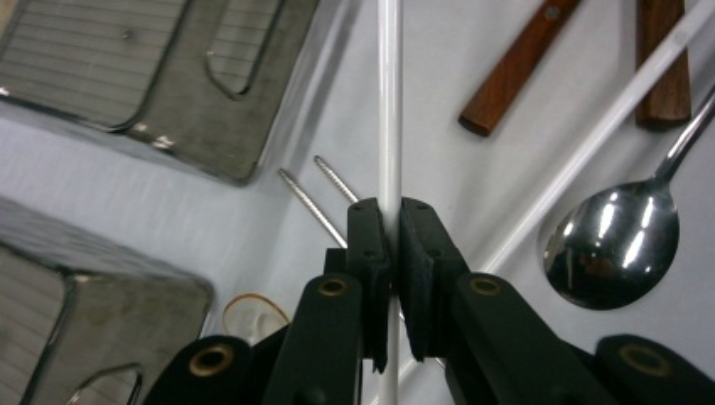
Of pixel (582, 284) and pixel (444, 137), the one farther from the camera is pixel (444, 137).
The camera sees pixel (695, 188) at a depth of 5.5 inches.
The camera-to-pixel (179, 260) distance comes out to 7.6 inches.
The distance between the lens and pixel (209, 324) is 7.1 inches.
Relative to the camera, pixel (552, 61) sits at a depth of 6.5 inches.
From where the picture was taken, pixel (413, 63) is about 7.2 inches away.
